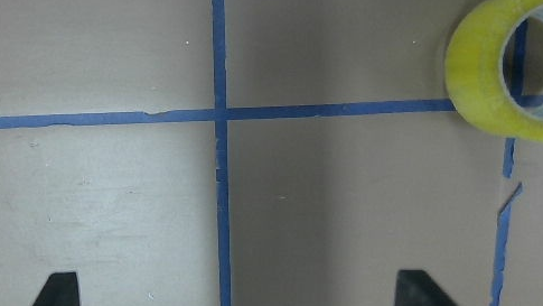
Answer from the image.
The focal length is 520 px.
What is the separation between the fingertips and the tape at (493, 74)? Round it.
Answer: About 29 cm from the tape at (493, 74).
